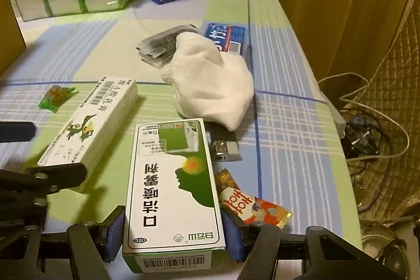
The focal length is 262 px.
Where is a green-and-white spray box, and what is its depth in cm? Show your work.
Position in the image: (173, 188)
Edge pixels: (125, 201), (216, 192)
Size in pixels = √((216 − 125)² + (201 − 192)²) = 91 px
Real size ≈ 4.9 cm
Depth = focal length × real size / size in pixels = 262 × 4.9 / 91 = 14.1 cm
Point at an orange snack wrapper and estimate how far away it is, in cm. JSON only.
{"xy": [248, 204], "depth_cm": 17.1}
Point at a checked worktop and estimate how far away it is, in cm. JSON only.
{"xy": [290, 117], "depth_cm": 25.2}
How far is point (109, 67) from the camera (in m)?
0.32
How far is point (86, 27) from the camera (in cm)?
40.2
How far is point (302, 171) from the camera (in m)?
0.21
